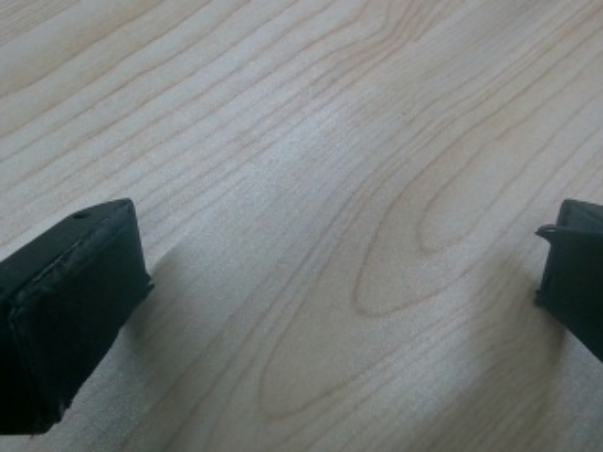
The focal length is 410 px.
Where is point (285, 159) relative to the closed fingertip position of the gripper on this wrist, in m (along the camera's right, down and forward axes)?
(-0.012, -0.013, 0.000)

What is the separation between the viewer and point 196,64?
0.121 metres

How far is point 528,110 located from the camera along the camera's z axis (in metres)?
0.112

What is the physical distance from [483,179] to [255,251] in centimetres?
6.1

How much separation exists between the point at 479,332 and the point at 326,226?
0.042m

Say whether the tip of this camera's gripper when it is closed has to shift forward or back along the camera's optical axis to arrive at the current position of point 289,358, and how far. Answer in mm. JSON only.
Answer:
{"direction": "back", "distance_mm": 19}

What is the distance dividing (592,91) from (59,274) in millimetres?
139

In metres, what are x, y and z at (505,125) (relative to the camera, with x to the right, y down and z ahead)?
(0.056, -0.028, 0.110)

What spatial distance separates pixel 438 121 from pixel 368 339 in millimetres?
62

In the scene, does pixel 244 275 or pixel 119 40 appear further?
pixel 119 40

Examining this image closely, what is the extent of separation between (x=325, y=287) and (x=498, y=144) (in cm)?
6.1

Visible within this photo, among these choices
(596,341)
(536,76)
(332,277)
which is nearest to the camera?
(596,341)

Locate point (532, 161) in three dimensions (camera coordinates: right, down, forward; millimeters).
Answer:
(61, -17, 106)

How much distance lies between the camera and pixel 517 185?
0.339 feet

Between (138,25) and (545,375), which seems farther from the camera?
(138,25)

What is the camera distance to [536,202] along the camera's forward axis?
0.333 feet

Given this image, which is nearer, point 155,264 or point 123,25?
point 155,264

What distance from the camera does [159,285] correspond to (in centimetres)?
9.6

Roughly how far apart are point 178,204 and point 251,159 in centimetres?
2.2

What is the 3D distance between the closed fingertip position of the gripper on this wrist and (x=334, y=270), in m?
0.019

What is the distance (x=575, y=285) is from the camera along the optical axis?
0.242ft

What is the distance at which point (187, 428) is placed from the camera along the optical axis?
0.084 metres

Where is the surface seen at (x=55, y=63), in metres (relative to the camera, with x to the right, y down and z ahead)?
(-0.072, -0.048, 0.122)

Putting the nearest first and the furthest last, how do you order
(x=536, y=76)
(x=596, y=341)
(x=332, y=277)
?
(x=596, y=341), (x=332, y=277), (x=536, y=76)

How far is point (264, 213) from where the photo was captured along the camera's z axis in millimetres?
102

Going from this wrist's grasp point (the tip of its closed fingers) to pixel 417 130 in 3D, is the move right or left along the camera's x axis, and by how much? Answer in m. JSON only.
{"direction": "right", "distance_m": 0.023}

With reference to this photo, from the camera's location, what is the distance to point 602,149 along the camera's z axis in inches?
4.21
